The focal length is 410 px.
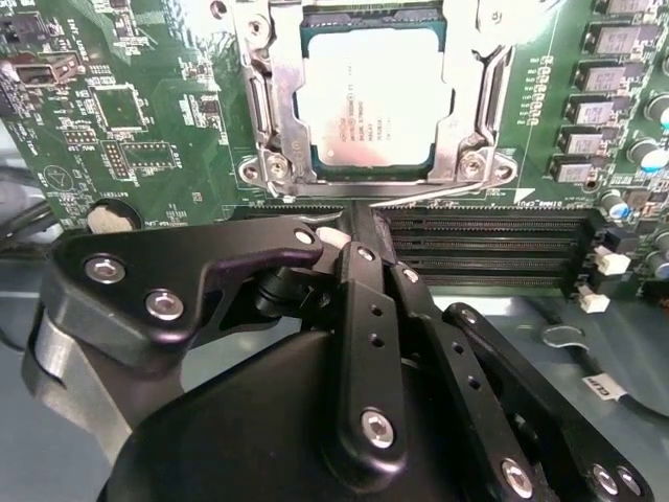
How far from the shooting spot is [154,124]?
0.156m

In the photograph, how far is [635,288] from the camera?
18.0cm

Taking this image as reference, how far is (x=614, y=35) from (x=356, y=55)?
2.88 inches

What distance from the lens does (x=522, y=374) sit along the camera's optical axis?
100mm

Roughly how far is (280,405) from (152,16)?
5.10 inches

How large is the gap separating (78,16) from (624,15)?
168mm

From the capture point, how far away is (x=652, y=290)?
17.9 cm

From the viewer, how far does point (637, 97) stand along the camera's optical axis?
0.433 ft

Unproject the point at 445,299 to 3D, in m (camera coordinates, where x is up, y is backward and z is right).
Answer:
(-0.024, -0.193, 0.053)

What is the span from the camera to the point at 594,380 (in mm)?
157

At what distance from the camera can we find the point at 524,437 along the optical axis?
92mm

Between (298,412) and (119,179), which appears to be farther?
(119,179)

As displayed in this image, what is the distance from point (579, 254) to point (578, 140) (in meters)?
0.048

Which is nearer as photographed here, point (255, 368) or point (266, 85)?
point (255, 368)

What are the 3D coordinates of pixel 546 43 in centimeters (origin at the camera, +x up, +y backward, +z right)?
(6.3, -12.5, 6.5)

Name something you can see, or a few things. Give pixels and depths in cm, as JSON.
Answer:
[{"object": "green board", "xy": [135, 116], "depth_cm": 15.5}, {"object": "chip", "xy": [372, 96], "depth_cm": 13.3}]

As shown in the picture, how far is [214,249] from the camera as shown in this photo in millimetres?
89

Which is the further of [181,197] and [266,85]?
[181,197]
